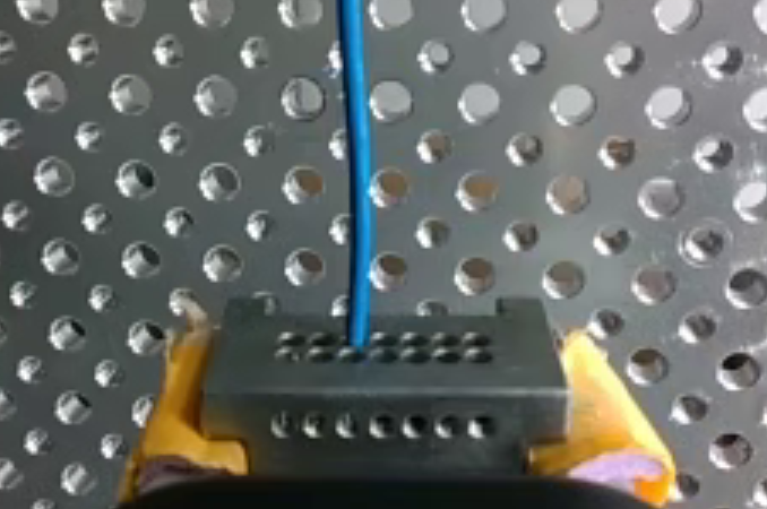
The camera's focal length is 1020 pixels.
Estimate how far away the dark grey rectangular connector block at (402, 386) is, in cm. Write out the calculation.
True size: about 4.0 cm
Opposite edges: (205, 386), (565, 386)
Size in the image = 565 - 205 = 360 px
Distance from the camera = focal length * true size / size in the image = 1020 * 4.0 / 360 = 11.3 cm
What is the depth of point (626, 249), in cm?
23.0
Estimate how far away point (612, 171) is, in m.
0.226
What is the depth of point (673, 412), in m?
0.241
